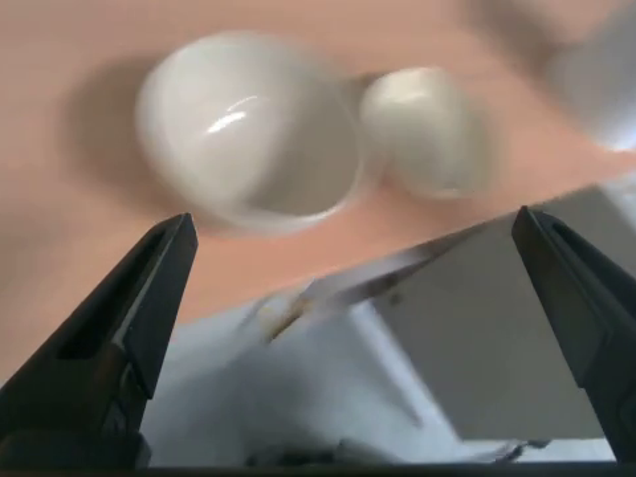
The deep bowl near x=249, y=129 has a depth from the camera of 13 in.
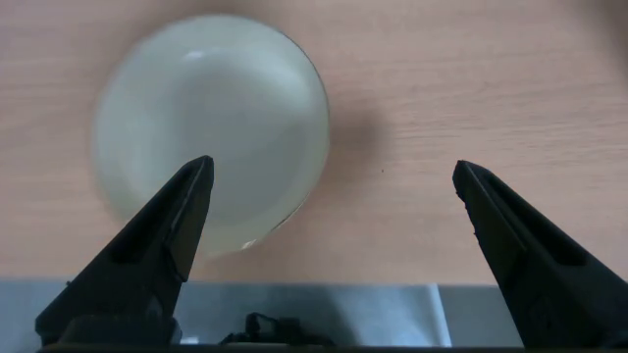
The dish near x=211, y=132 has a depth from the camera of 8 in.
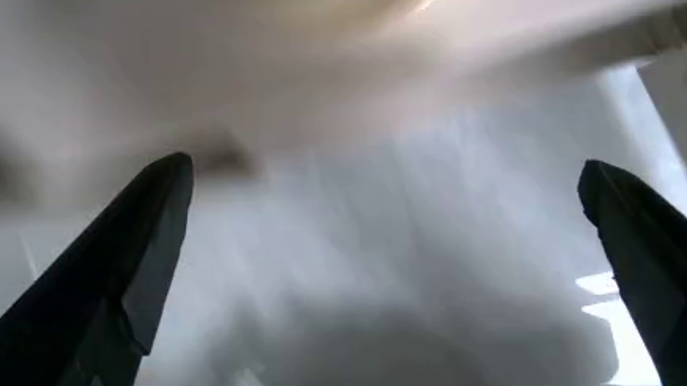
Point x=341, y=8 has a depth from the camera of 10 in.
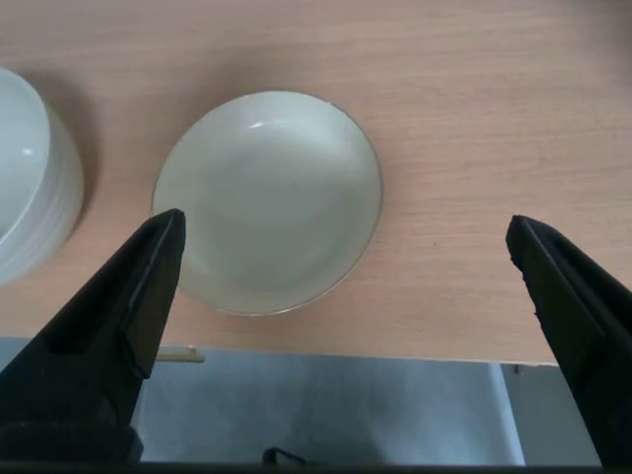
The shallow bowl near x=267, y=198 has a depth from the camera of 11 in.
